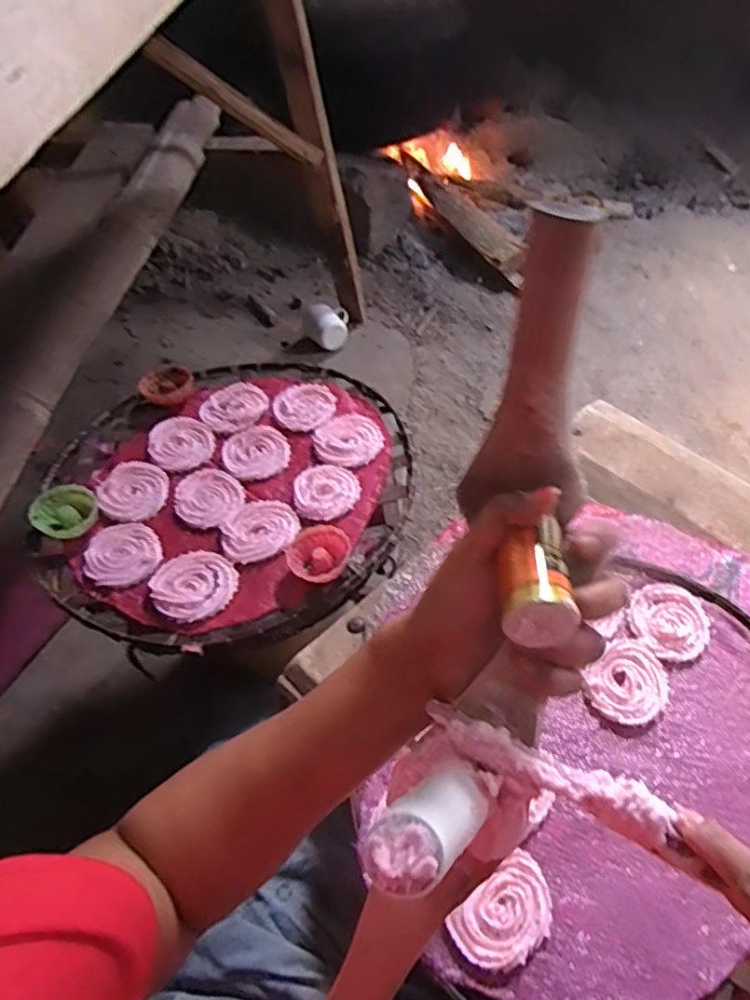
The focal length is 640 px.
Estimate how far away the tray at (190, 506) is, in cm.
70.9
